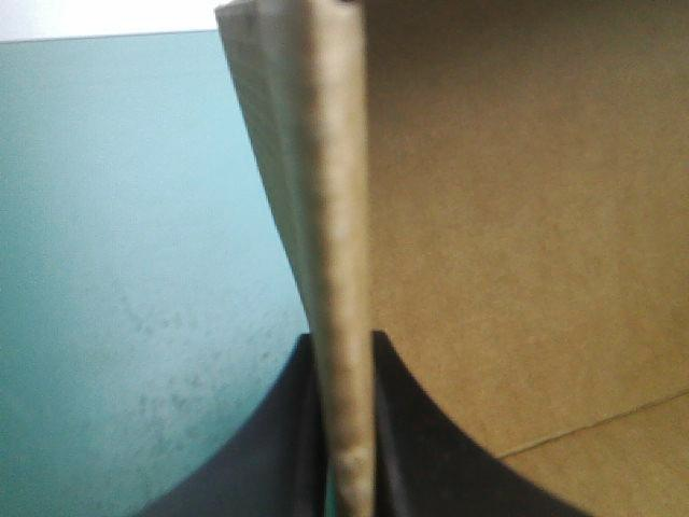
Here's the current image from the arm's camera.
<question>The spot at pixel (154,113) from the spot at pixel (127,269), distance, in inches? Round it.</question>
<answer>6 in</answer>
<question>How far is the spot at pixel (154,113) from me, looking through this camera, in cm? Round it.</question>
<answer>45 cm</answer>
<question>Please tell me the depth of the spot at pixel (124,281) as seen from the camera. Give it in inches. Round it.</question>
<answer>15 in</answer>
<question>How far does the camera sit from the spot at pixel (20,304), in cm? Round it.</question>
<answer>35 cm</answer>
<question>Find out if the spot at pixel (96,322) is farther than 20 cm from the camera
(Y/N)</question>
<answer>Y</answer>
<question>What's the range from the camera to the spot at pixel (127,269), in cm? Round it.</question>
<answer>38 cm</answer>
